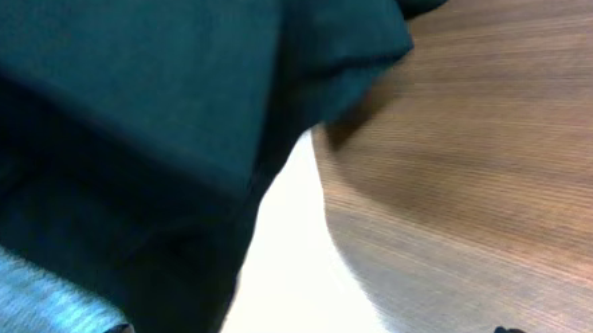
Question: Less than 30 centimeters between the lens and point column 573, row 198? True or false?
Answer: true

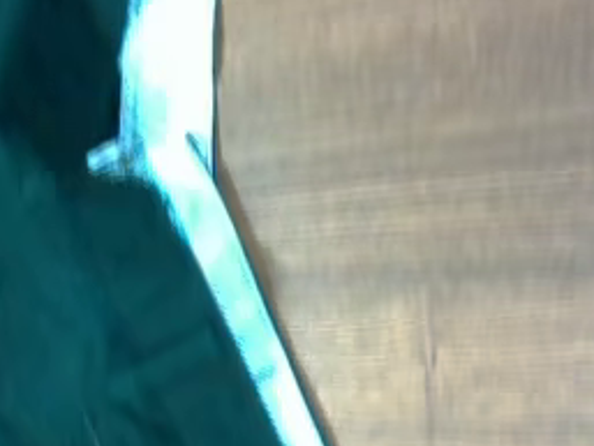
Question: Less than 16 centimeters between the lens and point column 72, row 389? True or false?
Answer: false

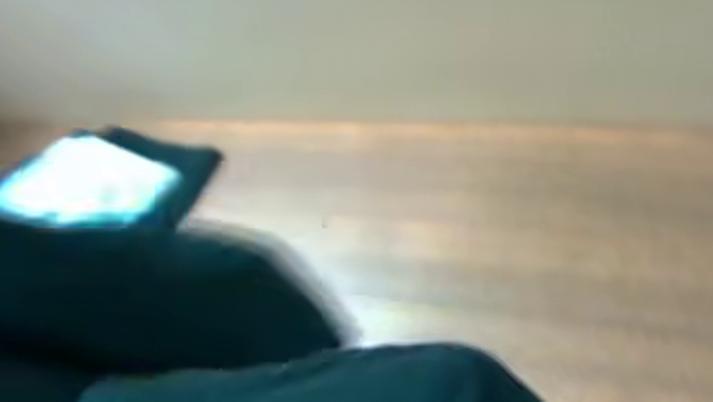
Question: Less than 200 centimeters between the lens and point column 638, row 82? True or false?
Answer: true

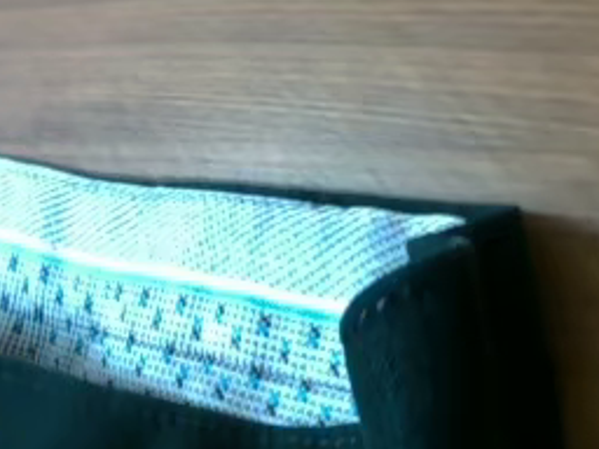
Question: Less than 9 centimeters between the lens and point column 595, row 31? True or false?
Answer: false

